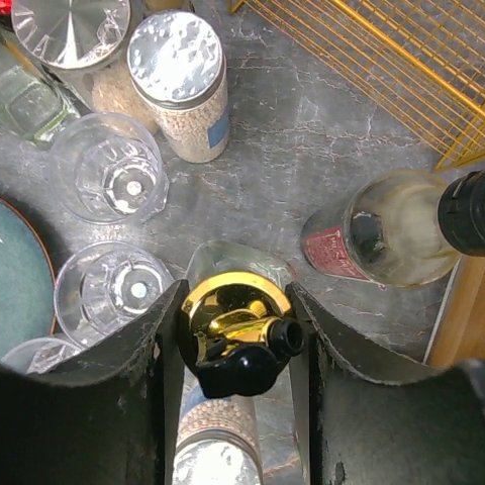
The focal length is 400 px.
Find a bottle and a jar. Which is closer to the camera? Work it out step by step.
Bottle: pixel (401, 232), depth ≈ 19.1 cm
Jar: pixel (175, 55), depth ≈ 22.9 cm
Compare the depths: 19.1 < 22.9
Answer: bottle
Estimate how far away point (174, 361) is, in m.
0.079
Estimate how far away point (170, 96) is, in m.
0.230
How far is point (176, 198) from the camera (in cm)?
37.7
